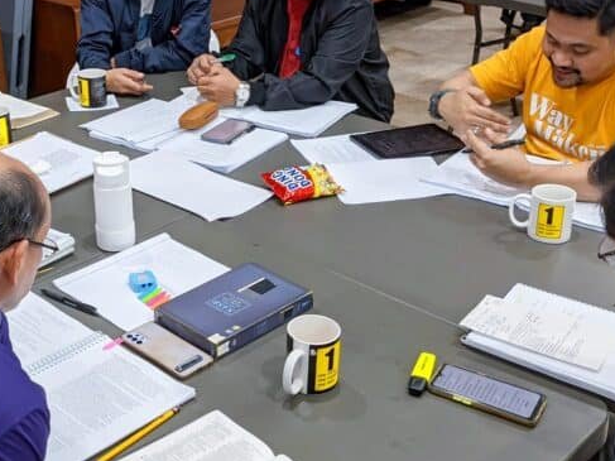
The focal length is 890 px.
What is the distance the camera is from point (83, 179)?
219 centimetres

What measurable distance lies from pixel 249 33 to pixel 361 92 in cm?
45

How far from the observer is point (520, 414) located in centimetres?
139

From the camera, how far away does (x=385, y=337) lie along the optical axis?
158 centimetres

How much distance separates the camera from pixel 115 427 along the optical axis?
132 centimetres

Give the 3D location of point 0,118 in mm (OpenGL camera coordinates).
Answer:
(-836, 308, -2353)

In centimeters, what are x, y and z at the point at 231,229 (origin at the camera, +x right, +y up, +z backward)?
(-17, 0, -195)

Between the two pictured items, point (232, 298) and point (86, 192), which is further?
point (86, 192)

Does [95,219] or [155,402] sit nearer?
[155,402]

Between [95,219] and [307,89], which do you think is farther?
[307,89]

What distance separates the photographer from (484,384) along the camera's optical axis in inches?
57.5

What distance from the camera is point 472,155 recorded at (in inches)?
87.1

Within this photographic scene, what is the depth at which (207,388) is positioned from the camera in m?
1.43

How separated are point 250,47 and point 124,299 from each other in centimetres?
158

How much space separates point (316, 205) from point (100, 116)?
2.88 ft

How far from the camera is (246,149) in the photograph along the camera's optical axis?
2356 mm

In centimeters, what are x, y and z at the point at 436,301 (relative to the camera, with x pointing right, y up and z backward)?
(24, -13, -171)

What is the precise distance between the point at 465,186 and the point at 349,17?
89cm

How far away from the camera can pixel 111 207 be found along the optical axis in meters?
1.83

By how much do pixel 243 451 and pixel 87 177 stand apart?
113cm

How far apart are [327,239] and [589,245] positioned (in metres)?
0.53

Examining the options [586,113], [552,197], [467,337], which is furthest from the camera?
[586,113]

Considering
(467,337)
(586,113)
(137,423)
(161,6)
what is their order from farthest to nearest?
1. (161,6)
2. (586,113)
3. (467,337)
4. (137,423)
